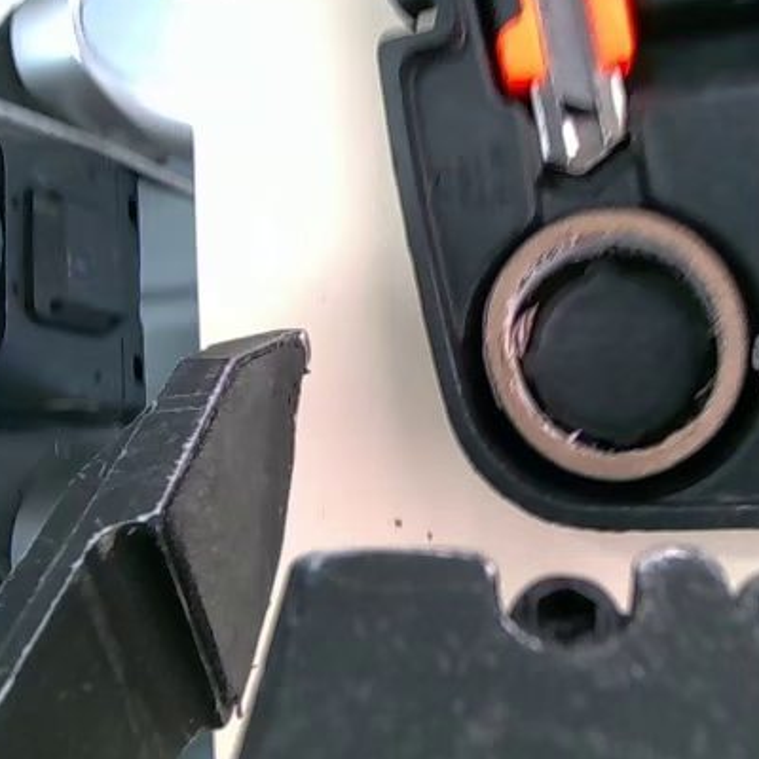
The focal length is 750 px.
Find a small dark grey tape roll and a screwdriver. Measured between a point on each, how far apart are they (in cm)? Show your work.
Small dark grey tape roll: at (630, 232), depth ≈ 14.5 cm
Screwdriver: at (566, 38), depth ≈ 15.5 cm
Gap across the image ≈ 4.3 cm
Depth gap = 15.5 - 14.5 = 1.0 cm
Total distance = √(gap across the image² + depth gap²) = √(4.3² + 1.0²) = 4.4 cm
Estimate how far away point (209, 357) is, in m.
0.078
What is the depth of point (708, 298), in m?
0.141
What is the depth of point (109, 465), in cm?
6.4
